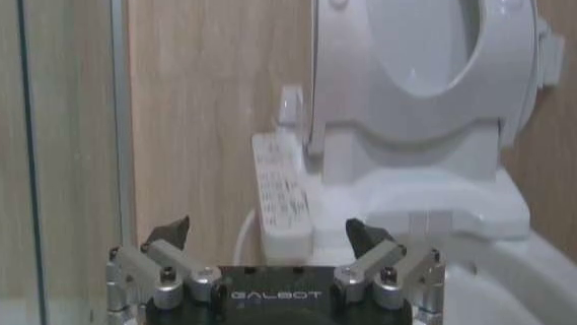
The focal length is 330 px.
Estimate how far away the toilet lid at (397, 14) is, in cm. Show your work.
Actual size ≈ 37.5 cm
Opposite edges: (314, 14), (534, 14)
Apparent size = 534 − 314 = 220 px
Distance from the camera = focal length × actual size ÷ apparent size = 330 × 37.5 ÷ 220 = 56.2 cm
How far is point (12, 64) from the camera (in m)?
0.47
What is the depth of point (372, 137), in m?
0.58
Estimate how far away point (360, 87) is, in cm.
54.8
